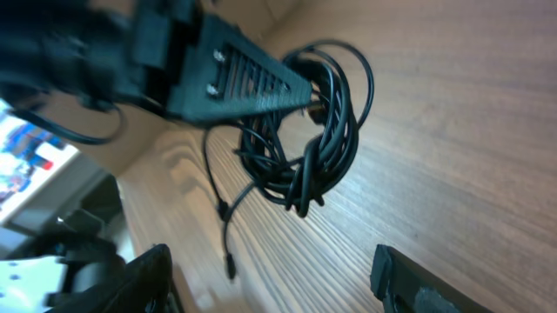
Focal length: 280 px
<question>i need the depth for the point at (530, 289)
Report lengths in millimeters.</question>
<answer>That's 231 mm.</answer>
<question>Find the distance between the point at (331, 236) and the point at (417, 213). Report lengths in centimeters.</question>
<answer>That's roughly 10.3 cm.</answer>
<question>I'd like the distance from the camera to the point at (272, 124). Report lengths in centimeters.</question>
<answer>18.0 cm from the camera.</answer>
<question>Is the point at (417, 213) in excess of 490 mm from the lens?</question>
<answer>No</answer>
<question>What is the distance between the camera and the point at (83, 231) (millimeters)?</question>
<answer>Roughly 2189 mm from the viewpoint.</answer>
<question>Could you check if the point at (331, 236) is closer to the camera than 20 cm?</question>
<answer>No</answer>
